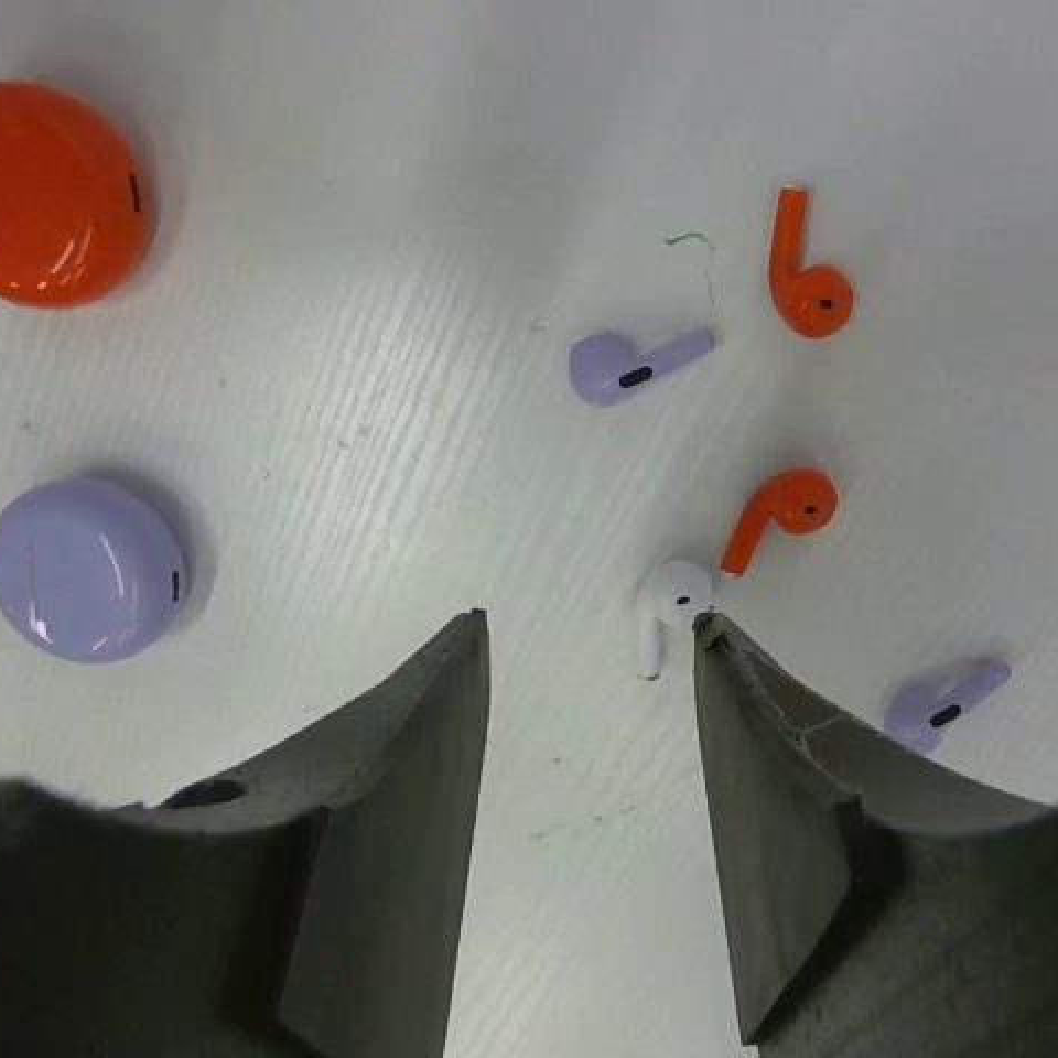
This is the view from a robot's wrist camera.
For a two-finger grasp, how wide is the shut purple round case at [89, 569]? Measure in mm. Probably around 48 millimeters.
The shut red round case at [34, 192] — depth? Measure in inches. Roughly 7.4 inches.
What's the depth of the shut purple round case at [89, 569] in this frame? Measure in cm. The shut purple round case at [89, 569] sits about 21.4 centimeters away.
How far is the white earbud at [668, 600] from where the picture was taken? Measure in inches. I'd estimate 8.4 inches.
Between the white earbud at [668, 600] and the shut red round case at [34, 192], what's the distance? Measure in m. Best guess: 0.171 meters.
